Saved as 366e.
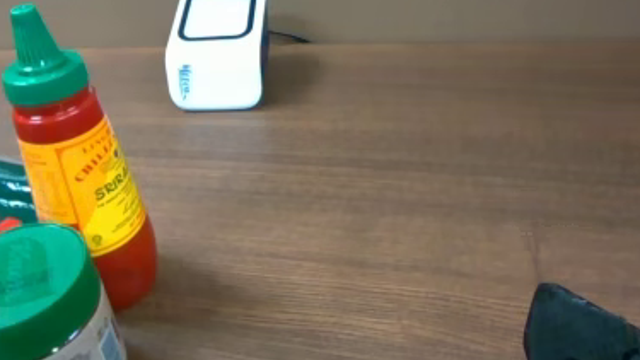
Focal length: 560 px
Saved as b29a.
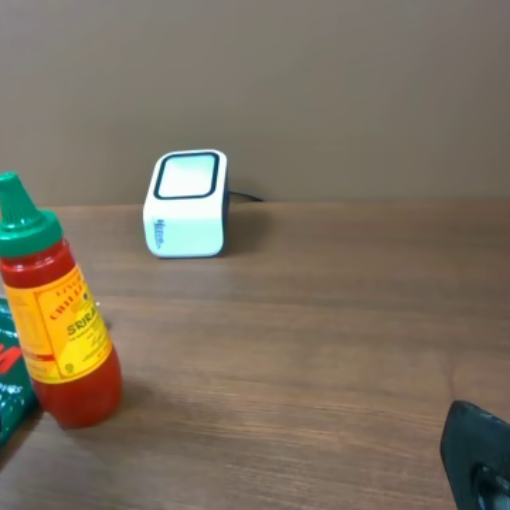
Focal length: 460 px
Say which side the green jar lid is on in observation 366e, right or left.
left
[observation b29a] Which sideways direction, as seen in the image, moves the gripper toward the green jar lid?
left
